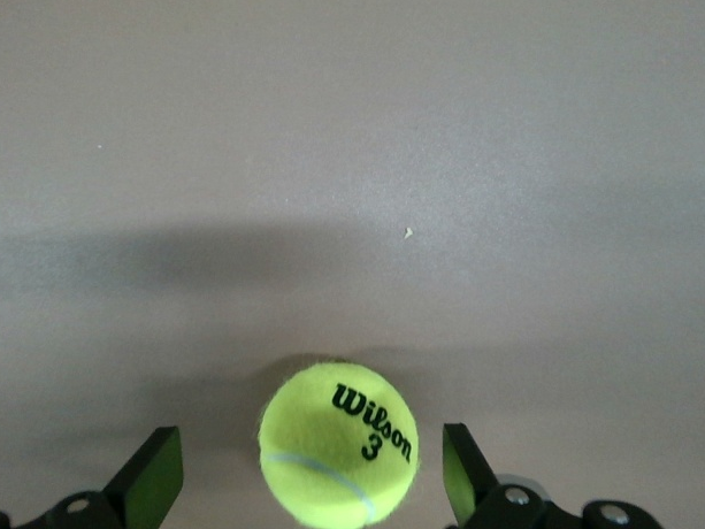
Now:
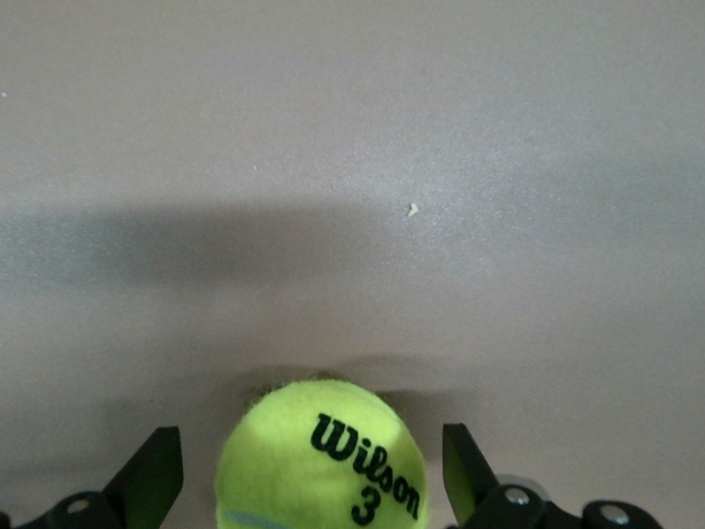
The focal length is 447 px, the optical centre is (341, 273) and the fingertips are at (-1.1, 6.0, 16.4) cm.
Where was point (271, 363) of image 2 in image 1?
[298, 351]
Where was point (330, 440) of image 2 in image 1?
[346, 401]
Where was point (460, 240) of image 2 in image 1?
[445, 256]
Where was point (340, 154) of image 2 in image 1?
[352, 190]
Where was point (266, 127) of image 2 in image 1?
[296, 169]
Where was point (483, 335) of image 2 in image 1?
[464, 330]
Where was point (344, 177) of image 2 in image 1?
[355, 208]
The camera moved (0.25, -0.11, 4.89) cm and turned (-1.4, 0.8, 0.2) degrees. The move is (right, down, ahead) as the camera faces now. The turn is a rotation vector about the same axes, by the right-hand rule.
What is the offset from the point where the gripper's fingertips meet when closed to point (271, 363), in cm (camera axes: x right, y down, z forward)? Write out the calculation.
In image 1: (298, 351)
Lens distortion: small
Without the rotation = (298, 351) rotated by (1.4, -0.8, -0.2) degrees = (292, 340)
Parallax in y = 340 − 363 = -23 px
Pixels from centre = 340 − 273 = 67 px
Depth = (focal length × move down − pixels from centre × move ahead) ÷ parallax = (447 × (-0.11) − 67 × 4.89) ÷ (-23) = (-49.17 − 327.63) ÷ (-23) = -376.8 ÷ (-23) = 16.4 cm
Right of the camera = (x − centre x) × depth ÷ focal length = (271 − 341) × 16.4 ÷ 447 = -2.6 cm
Down from the camera = (y − centre y) × depth ÷ focal length = (363 − 273) × 16.4 ÷ 447 = 3.3 cm
From the fingertips = (right, down, depth) − fingertips = (-2.6, 3.3, 16.4) − (-1.1, 6.0, 16.4) = (-1.5, -2.7, 0.0) cm
Is that point where the fingertips would close? no
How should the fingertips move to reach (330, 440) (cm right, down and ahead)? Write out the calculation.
In image 1: (346, 401)
Lens distortion: small
Without the rotation = (346, 401) rotated by (1.4, -0.8, -0.2) degrees = (340, 389)
Parallax in y = 389 − 440 = -51 px
Pixels from centre = 389 − 273 = 116 px
Depth = (focal length × move down − pixels from centre × move ahead) ÷ parallax = (447 × (-0.11) − 116 × 4.89) ÷ (-51) = (-49.17 − 567.24) ÷ (-51) = -616.41 ÷ (-51) = 12.1 cm
Right of the camera = (x − centre x) × depth ÷ focal length = (330 − 341) × 12.1 ÷ 447 = -0.3 cm
Down from the camera = (y − centre y) × depth ÷ focal length = (440 − 273) × 12.1 ÷ 447 = 4.5 cm
From the fingertips = (right, down, depth) − fingertips = (-0.3, 4.5, 12.1) − (-1.1, 6.0, 16.4) = (0.8, -1.5, -4.3) cm
Is that point where the fingertips would close? no
